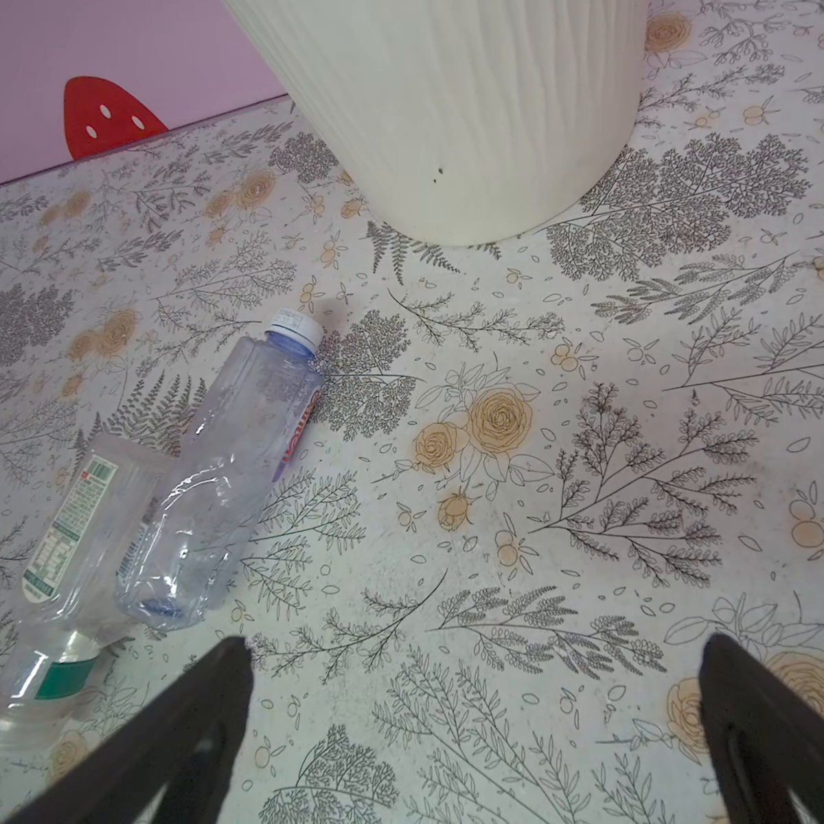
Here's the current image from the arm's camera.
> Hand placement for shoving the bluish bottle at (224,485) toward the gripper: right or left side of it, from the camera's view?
Left.
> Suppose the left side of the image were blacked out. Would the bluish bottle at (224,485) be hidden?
Yes.
